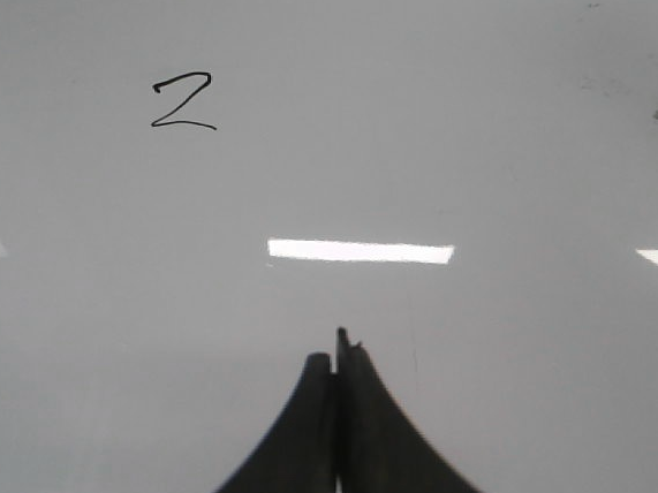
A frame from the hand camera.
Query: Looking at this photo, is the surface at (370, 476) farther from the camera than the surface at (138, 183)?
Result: No.
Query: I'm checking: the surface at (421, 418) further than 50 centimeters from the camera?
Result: No.
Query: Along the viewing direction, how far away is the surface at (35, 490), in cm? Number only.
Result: 34.8
